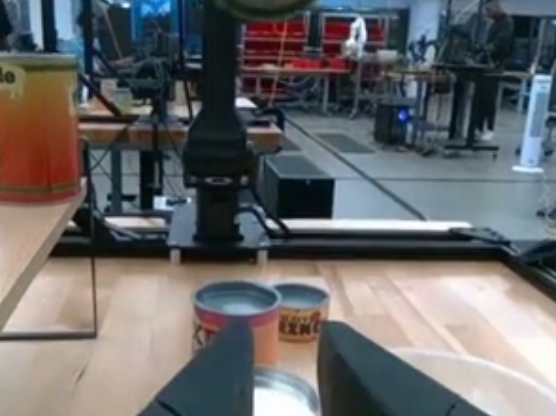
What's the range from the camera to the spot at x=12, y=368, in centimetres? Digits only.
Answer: 48.3
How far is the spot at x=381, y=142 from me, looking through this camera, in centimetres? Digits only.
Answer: 520.8
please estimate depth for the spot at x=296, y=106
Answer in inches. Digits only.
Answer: 203.3
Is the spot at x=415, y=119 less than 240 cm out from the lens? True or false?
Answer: False.
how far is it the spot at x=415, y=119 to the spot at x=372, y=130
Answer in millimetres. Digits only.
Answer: 352
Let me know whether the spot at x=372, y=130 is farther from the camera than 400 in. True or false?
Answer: False.
